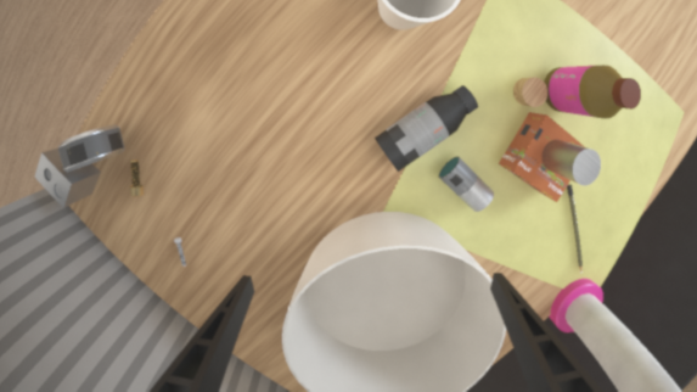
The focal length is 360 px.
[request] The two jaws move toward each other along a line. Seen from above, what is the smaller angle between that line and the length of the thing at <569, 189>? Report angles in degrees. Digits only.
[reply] 70
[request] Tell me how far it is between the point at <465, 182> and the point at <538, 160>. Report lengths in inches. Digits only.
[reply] 3
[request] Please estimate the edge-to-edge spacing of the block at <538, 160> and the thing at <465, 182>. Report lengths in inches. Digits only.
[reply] 1
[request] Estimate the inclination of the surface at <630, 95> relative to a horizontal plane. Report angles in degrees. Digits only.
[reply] 0
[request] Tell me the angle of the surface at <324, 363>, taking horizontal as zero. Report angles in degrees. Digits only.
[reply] 85
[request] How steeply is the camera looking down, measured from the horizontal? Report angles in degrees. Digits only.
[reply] 73
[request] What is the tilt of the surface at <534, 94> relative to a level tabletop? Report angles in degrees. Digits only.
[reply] 0
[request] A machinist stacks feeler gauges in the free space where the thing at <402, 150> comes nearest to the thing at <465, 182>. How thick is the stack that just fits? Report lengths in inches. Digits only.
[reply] 1
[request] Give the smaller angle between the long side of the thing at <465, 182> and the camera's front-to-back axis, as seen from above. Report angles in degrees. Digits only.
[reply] 49
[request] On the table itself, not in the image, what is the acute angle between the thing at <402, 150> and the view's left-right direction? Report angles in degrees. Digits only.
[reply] 36
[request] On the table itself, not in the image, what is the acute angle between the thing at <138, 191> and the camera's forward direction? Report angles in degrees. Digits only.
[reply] 3
